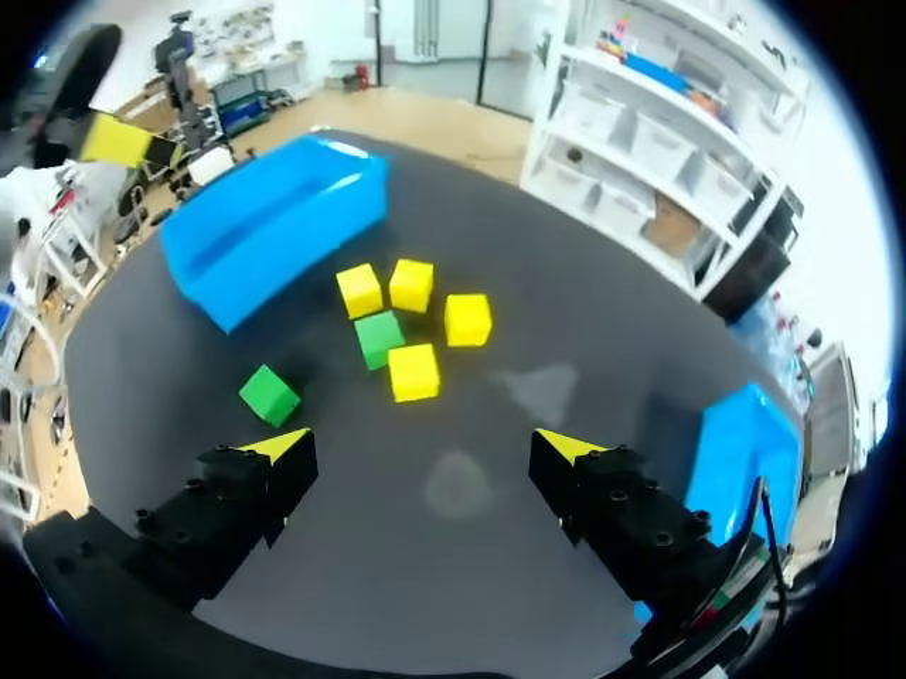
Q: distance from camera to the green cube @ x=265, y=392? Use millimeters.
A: Approximately 178 mm
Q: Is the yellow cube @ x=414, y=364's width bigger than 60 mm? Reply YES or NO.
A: NO
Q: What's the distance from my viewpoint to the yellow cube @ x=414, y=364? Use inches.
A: Approximately 7.7 in
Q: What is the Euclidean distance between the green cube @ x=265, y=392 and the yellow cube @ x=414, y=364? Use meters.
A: Approximately 0.105 m
